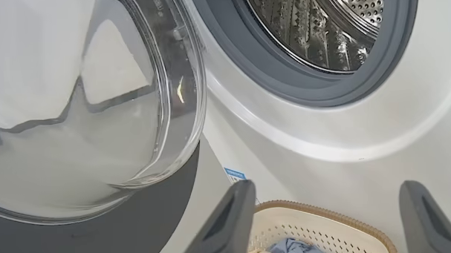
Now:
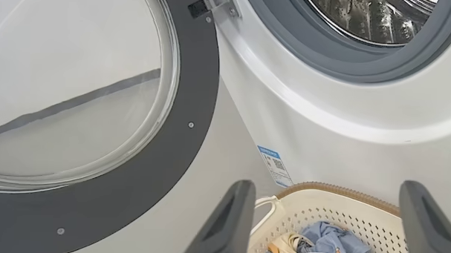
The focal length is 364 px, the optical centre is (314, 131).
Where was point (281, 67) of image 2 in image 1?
[245, 92]
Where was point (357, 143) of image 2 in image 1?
[317, 162]
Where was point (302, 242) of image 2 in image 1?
out of view
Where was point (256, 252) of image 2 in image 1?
out of view
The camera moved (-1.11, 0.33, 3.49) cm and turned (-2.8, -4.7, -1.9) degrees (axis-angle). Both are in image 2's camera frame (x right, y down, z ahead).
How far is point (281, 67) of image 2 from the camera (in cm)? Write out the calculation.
Match in image 1: (245, 92)
Lens distortion: small
Without the rotation = (245, 92) rotated by (2.8, 4.7, 1.9) degrees = (277, 73)
Shift in y = 73 − 67 = 6 px, too small to triangulate
Estimated depth ≈ 50.6 cm
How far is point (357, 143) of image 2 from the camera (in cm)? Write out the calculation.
Match in image 1: (317, 162)
Lens distortion: small
Without the rotation = (317, 162) rotated by (2.8, 4.7, 1.9) degrees = (346, 145)
Shift in x = 346 − 357 = -11 px
Pixels from centre = 346 − 314 = 32 px
Depth = (focal length × move right − pixels from centre × move ahead) ÷ shift = (364 × (-1.11) − 32 × 3.49) ÷ (-11) = (-404.04 − 111.68) ÷ (-11) = -515.72 ÷ (-11) = 46.9 cm
